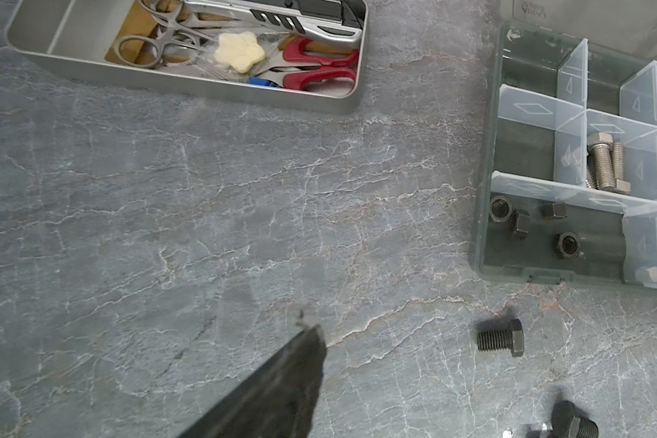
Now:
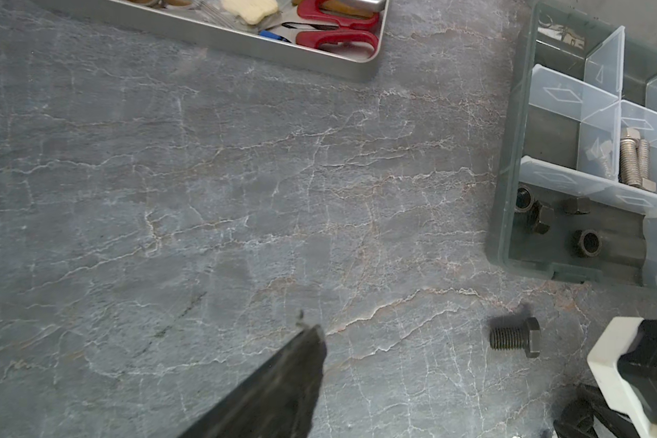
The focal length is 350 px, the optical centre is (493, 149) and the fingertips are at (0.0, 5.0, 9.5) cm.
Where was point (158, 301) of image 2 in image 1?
[174, 327]
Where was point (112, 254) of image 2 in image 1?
[133, 289]
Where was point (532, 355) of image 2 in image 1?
[517, 354]
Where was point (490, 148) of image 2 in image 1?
[469, 163]
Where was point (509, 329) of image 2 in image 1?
[495, 331]
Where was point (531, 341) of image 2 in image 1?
[514, 341]
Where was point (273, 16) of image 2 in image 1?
[261, 63]
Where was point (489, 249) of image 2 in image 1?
[471, 258]
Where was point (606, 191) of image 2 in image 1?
[579, 196]
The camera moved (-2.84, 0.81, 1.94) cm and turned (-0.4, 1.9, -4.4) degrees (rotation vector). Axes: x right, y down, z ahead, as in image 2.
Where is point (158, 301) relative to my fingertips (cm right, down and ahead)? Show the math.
Same point in image 1: (174, 327)
Lens distortion: small, but non-square pixels can throw off triangulation
Estimated depth ≈ 18.9 cm
Right of the camera ≈ -18.2 cm
Down from the camera ≈ 7.7 cm
From the fingertips = (right, down, depth) - fingertips = (-18.2, 7.7, 18.9) - (0.0, 5.0, 9.5) = (-18.2, 2.7, 9.4) cm
If I closed now, would that point be between the fingertips? no
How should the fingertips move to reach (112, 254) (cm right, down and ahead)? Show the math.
Same point in image 1: (133, 289)
Lens distortion: small
With the camera's turn undone = (133, 289) rotated by (0.4, -1.9, 4.4) degrees = (99, 262)
Shift in x = 99 - 112 = -13 px
Pixels from centre = 99 - 493 = -394 px
Depth = (focal length * move right - pixels from centre * move ahead) / shift = (350 * (-2.84) - (-394) * 1.94) / (-13) = (-994 - (-764.36)) / (-13) = -229.64 / (-13) = 17.7 cm
Right of the camera ≈ -19.4 cm
Down from the camera ≈ 5.0 cm
From the fingertips = (right, down, depth) - fingertips = (-19.4, 5.0, 17.7) - (0.0, 5.0, 9.5) = (-19.4, 0.0, 8.2) cm
If I closed now, would that point be between the fingertips? no
